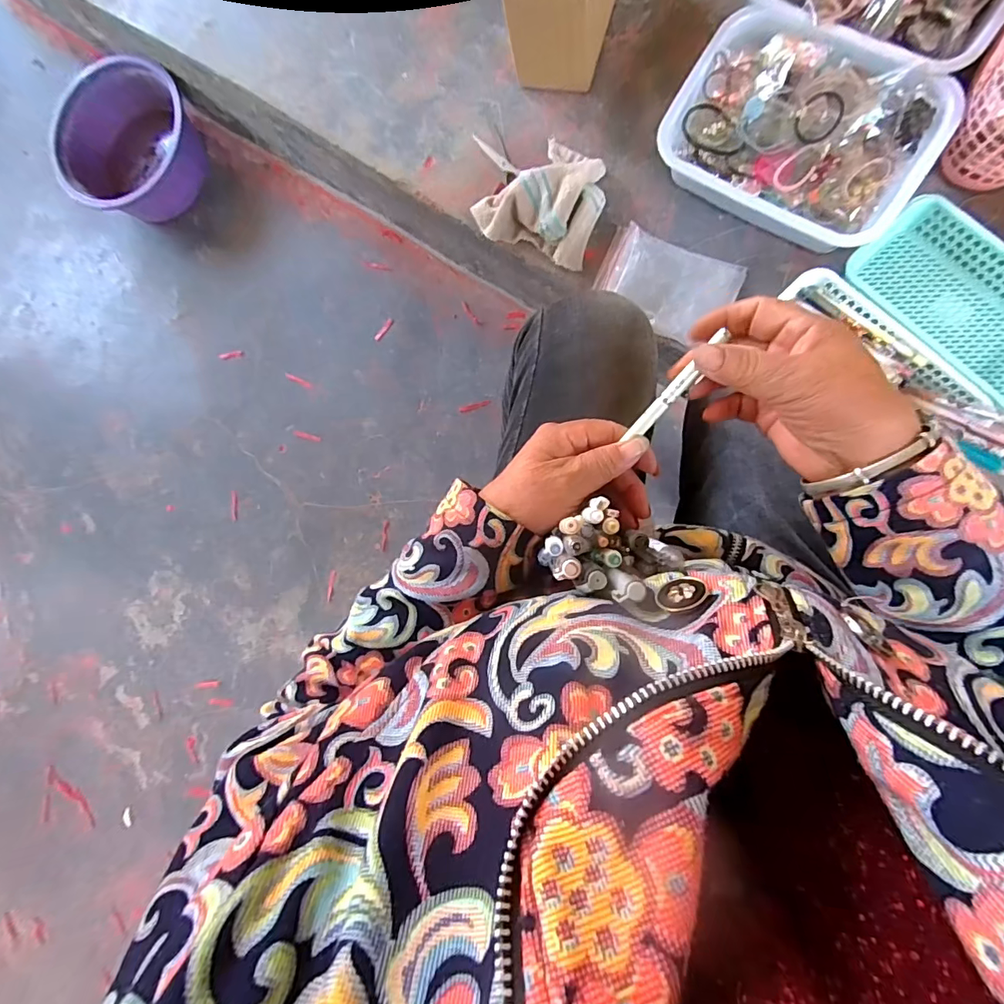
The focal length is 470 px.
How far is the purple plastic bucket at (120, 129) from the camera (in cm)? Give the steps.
Opposite edges: (137, 56), (138, 219)
Actual size ≈ 31.8 cm
Size in pixels = sqrt((138 - 137)^2 + (219 - 56)^2) = 163 px
Depth = focal length * actual size / size in pixels = 470 * 31.8 / 163 = 91.7 cm
